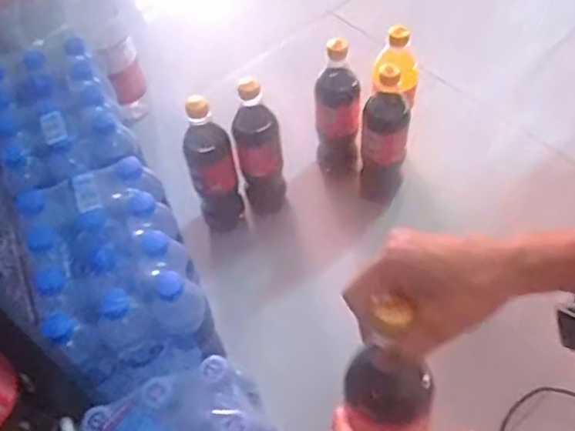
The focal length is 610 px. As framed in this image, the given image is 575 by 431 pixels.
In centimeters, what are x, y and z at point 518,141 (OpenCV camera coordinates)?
(45.1, -14.4, 119.5)

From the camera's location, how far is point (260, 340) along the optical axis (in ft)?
3.024

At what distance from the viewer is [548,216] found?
4.115 feet

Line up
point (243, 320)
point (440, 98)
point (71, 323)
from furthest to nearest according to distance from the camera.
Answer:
point (440, 98) > point (243, 320) > point (71, 323)

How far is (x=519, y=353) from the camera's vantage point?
0.800 m

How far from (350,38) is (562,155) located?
0.497m

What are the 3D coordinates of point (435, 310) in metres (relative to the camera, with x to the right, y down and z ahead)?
(0.100, 0.064, 0.413)

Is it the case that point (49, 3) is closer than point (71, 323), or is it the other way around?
point (71, 323)

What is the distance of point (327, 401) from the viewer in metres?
0.879

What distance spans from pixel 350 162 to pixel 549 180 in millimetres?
467

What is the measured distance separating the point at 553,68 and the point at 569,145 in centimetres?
15.5

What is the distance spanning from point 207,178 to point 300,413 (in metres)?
0.364

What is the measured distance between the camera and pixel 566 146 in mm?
1176

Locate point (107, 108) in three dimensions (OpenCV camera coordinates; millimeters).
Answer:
(-261, -155, 887)

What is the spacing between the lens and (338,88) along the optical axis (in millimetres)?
905

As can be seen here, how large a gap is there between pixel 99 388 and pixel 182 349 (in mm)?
104

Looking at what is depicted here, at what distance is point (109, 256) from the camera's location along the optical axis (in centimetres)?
73.1

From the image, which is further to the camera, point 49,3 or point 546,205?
point 546,205

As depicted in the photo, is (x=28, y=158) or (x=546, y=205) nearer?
(x=28, y=158)

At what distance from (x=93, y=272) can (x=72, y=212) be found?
3.29 inches

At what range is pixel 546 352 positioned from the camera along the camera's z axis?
793mm

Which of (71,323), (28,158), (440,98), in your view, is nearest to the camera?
(71,323)

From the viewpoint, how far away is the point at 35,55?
37.21 inches
